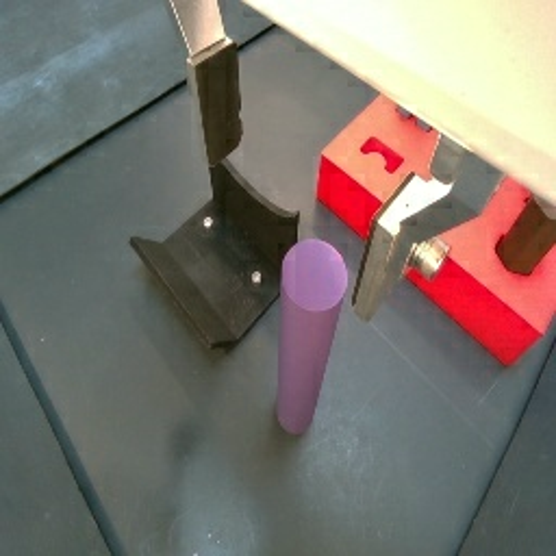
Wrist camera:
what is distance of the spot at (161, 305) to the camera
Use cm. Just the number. 33
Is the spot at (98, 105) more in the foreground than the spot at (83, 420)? nope
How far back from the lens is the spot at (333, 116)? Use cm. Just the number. 46
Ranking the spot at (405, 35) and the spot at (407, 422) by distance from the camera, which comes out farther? spot at (407, 422)
